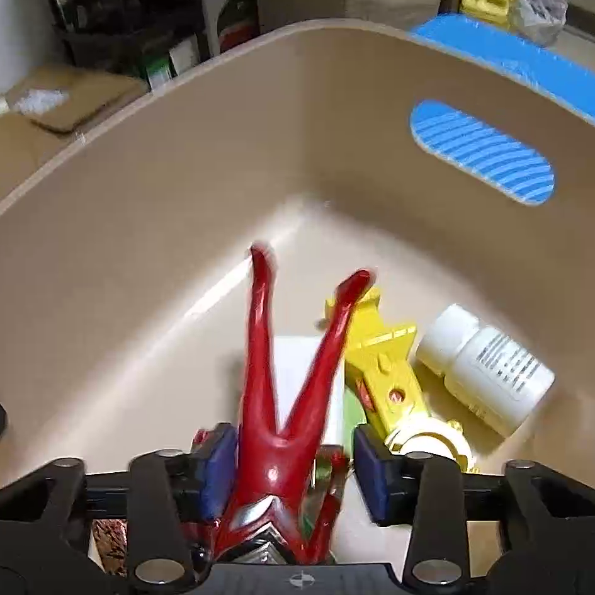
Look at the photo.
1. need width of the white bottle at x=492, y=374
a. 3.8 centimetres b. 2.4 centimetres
a. 3.8 centimetres
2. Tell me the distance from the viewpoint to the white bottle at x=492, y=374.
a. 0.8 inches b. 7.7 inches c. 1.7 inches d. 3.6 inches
b. 7.7 inches
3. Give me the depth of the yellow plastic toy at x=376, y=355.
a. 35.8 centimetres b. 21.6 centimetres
b. 21.6 centimetres
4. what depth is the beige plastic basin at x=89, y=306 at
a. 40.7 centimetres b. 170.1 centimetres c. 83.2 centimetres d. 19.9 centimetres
d. 19.9 centimetres
